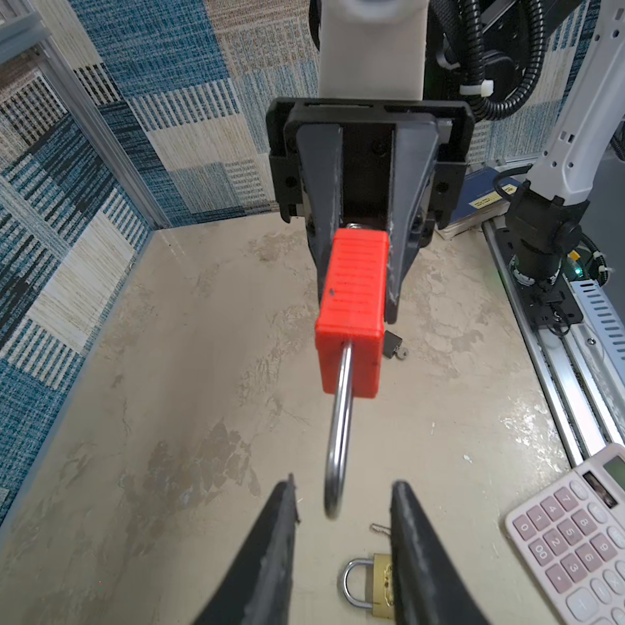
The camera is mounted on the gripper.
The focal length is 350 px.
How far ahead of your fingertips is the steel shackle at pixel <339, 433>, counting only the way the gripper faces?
0.9 cm.
